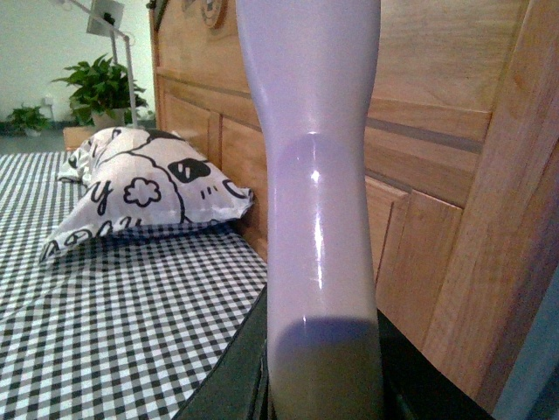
**Question:** Find the real distance, not the image one, between pixel <313, 389> and pixel <157, 98>.
**Answer:** Approximately 141.8 centimeters

**Question:** Would you say pixel <157, 98> or pixel <51, 302> is farther from the camera?
**Answer:** Pixel <157, 98>

**Question:** If I drew a straight line from pixel <51, 302> to pixel <477, 179>, how long would it be?
**Answer:** Approximately 62.0 centimeters

**Question:** Assess if pixel <265, 396> is at a larger distance from the camera than pixel <477, 179>.
**Answer:** No

